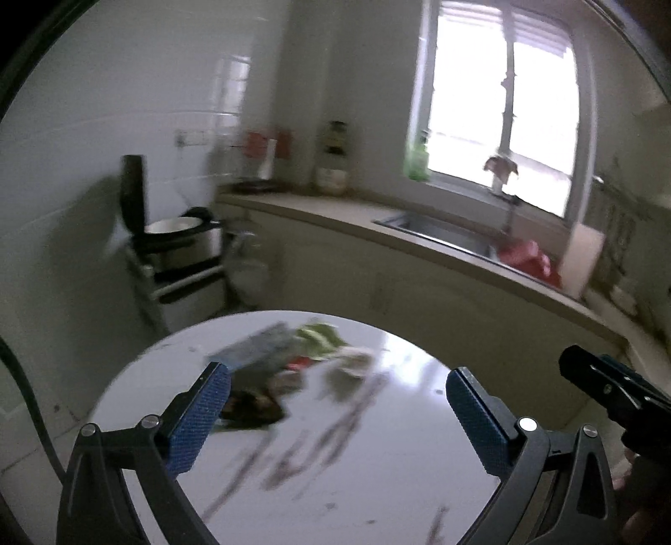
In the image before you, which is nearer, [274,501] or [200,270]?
[274,501]

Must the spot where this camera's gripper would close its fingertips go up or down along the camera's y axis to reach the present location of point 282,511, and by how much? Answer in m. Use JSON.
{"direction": "down", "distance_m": 0.175}

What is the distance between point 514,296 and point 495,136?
2.993 feet

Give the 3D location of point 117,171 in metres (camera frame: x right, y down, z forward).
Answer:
(-0.846, -0.456, 0.719)

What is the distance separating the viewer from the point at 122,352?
37.78 inches

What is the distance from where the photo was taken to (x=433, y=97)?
3.481 feet

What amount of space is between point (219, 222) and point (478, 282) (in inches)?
35.72

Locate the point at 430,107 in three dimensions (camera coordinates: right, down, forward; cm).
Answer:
(49.3, -92.7, 108.4)

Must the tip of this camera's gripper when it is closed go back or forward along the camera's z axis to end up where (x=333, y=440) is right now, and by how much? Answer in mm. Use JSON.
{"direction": "forward", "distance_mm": 138}

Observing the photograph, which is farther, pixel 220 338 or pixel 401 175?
pixel 401 175

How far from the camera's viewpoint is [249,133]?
103.9 cm

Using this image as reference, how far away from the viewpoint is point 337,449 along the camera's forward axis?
258 millimetres

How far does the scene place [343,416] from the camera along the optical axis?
0.989ft

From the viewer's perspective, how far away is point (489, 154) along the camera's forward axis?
1.036 meters

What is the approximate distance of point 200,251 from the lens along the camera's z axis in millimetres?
884

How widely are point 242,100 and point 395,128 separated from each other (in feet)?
2.578

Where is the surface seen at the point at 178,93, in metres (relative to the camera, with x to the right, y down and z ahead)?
(-0.668, -0.838, 0.777)

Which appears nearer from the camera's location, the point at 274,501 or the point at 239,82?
the point at 274,501

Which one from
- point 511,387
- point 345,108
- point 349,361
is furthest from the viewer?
point 345,108

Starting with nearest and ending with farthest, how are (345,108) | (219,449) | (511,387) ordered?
1. (219,449)
2. (511,387)
3. (345,108)

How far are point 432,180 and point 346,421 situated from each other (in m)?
1.224

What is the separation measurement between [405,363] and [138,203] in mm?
844

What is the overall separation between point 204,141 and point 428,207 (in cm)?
111.0

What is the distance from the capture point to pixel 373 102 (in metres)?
1.127

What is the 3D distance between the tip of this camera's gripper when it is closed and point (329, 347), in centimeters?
27.0

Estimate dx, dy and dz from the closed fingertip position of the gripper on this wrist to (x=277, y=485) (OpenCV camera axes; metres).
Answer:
(-0.056, 0.161, 0.079)

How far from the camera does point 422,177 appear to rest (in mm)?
1194
